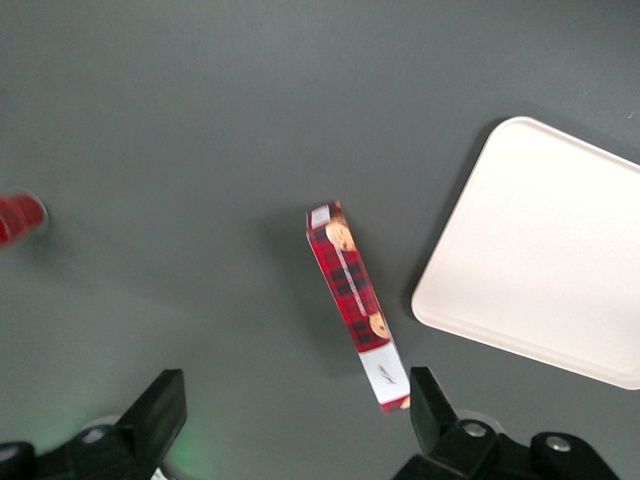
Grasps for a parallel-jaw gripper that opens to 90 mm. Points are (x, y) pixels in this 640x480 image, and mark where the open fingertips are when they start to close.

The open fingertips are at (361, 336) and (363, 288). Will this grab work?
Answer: No

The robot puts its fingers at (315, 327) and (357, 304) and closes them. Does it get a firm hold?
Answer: No

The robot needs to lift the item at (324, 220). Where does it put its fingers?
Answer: [[337, 322], [387, 303]]

